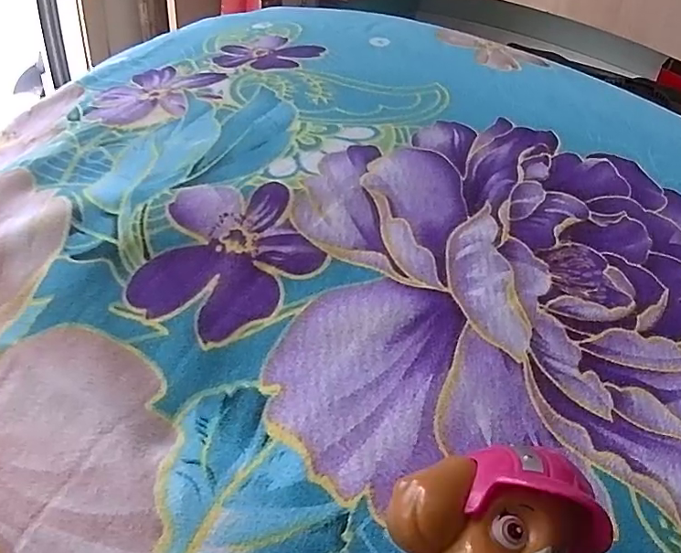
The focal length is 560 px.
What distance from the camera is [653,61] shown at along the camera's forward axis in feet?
3.97

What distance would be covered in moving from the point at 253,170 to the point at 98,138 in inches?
3.63

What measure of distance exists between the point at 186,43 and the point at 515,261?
29.0 cm

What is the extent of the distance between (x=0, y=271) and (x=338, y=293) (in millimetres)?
130

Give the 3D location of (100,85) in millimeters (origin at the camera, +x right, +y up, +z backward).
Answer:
(-148, 126, -312)

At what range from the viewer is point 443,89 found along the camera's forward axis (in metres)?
0.30

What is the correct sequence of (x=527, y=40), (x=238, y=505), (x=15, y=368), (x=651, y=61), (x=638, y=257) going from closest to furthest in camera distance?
(x=238, y=505) → (x=15, y=368) → (x=638, y=257) → (x=651, y=61) → (x=527, y=40)

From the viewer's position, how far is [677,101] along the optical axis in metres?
1.07

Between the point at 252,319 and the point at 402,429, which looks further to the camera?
the point at 252,319

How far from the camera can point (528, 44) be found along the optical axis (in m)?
1.43

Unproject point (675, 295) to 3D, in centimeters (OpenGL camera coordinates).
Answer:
(12.3, -0.1, -18.5)

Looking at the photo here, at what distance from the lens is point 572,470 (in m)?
0.10

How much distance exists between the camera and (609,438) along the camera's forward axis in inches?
5.51

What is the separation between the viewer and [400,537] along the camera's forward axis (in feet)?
0.31

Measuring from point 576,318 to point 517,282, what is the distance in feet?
0.08

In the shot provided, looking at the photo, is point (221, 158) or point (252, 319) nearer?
point (252, 319)

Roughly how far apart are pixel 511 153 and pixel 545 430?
0.15m

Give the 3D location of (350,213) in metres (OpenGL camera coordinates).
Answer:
(0.003, 0.023, -0.208)

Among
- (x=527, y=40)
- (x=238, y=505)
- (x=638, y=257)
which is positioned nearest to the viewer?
(x=238, y=505)

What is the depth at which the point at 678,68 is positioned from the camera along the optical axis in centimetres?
113.2

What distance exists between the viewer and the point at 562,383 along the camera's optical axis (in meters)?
0.15

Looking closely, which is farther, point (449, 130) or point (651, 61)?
point (651, 61)

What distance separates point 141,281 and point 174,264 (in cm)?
1.2
